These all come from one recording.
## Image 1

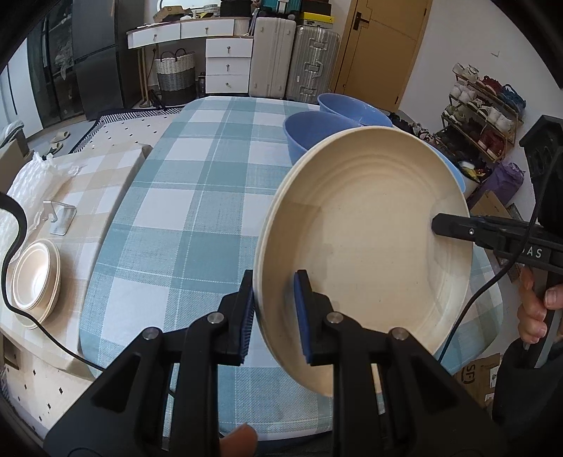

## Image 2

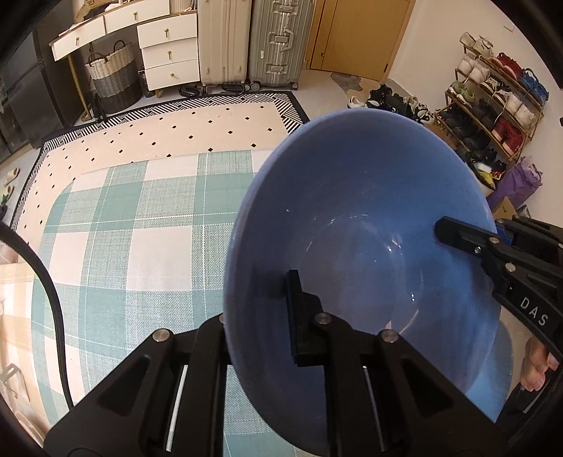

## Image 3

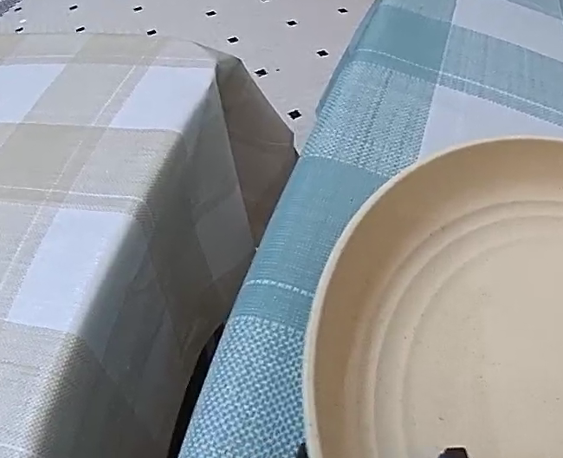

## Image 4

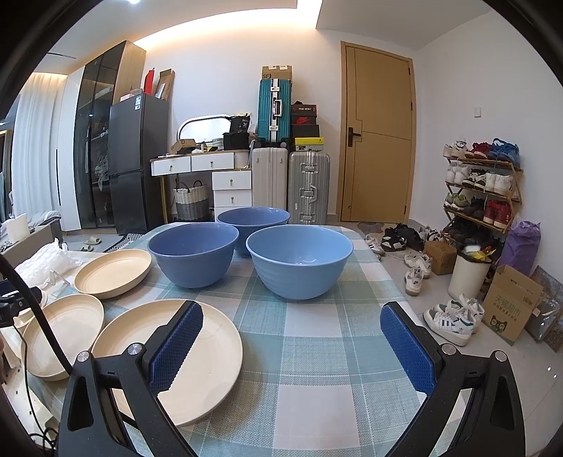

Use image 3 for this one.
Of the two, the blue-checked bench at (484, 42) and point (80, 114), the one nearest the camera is the blue-checked bench at (484, 42).
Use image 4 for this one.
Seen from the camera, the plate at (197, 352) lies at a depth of 23 cm.
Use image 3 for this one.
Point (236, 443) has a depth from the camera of 15 cm.
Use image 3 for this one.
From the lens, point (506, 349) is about 16 cm away.
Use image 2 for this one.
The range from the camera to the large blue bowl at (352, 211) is 16 cm.
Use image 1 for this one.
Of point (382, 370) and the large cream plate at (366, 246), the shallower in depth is point (382, 370).
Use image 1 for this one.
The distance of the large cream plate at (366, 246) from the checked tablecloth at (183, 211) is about 26 cm.
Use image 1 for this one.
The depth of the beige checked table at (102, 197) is 42 cm.
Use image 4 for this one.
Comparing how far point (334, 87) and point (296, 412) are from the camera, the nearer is point (296, 412).
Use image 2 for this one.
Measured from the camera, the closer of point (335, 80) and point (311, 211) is point (311, 211).
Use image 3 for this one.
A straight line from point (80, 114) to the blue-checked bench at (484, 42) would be 31 cm long.
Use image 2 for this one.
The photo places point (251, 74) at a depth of 135 cm.
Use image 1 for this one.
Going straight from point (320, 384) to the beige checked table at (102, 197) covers 60 cm.
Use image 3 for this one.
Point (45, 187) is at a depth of 36 cm.
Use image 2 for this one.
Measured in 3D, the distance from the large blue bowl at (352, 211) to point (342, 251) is 3 cm.
